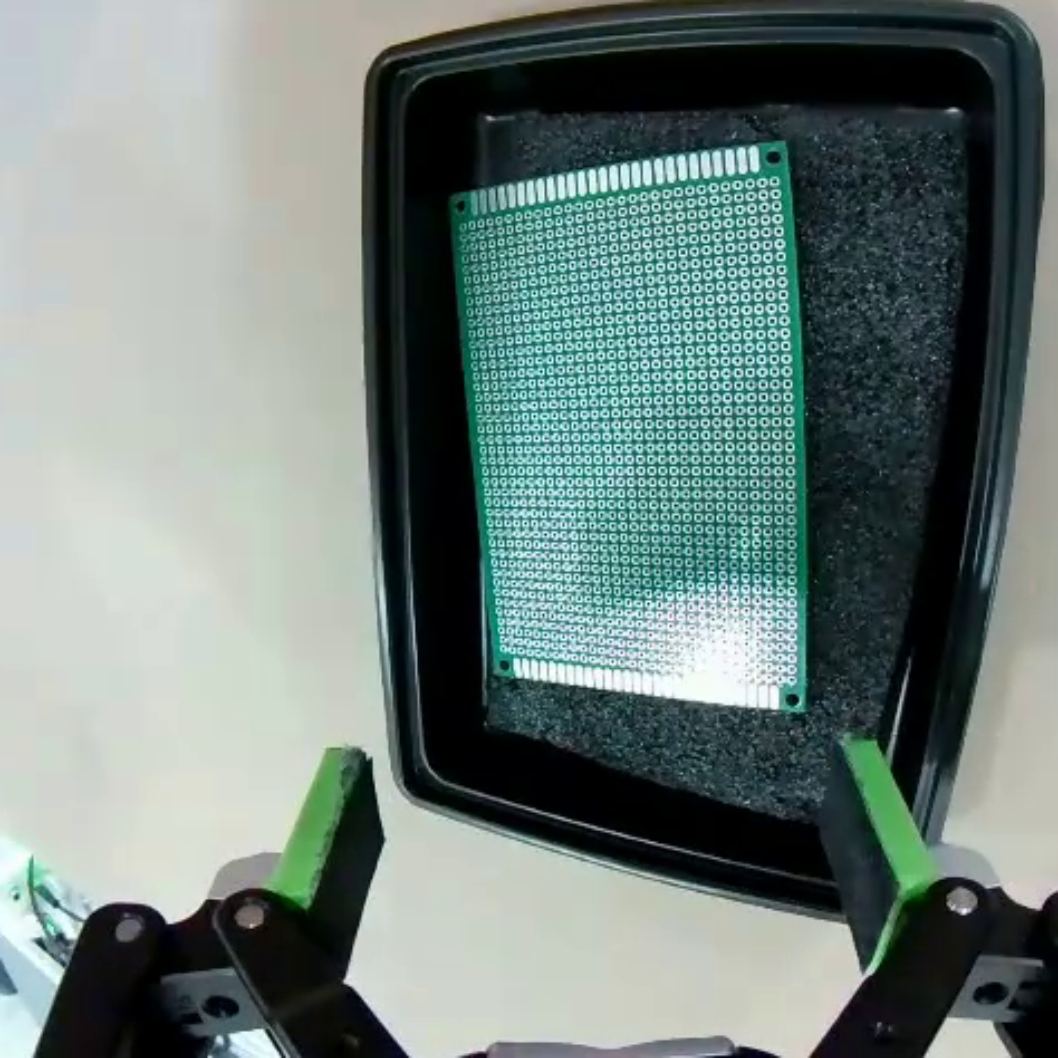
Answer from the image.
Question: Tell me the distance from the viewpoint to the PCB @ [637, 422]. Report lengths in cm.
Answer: 17.2

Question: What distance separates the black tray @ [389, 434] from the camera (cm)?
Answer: 17.9

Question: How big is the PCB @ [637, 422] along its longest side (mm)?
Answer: 121

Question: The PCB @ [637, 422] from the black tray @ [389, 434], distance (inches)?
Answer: 2.2

